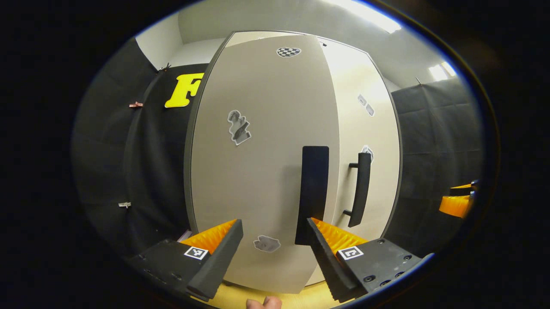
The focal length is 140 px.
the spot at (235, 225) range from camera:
123 mm
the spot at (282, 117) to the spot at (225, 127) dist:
92 mm
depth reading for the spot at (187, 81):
680 mm
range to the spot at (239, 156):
195 mm
